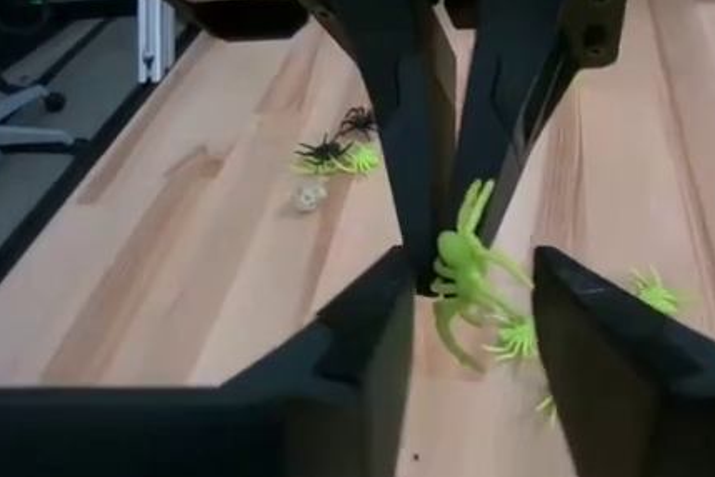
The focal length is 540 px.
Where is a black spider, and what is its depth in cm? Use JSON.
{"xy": [360, 122], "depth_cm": 34.8}
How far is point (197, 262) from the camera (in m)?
0.29
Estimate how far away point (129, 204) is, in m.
0.33
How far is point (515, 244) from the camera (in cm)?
26.8
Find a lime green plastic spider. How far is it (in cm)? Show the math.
Position in the image: (654, 286)
Edges: (635, 270), (673, 314)
Size in the image = √((673 - 635)² + (314 - 270)²) = 58 px
True size ≈ 2.5 cm
Distance = focal length × true size / size in the image = 540 × 2.5 / 58 = 23.3 cm
